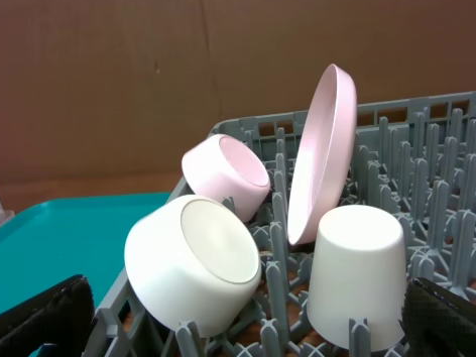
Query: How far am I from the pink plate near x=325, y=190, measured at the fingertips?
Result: My estimate: 176 mm.
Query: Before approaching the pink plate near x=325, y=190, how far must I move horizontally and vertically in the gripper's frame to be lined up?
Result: The gripper should go 60 mm right and 48 mm down.
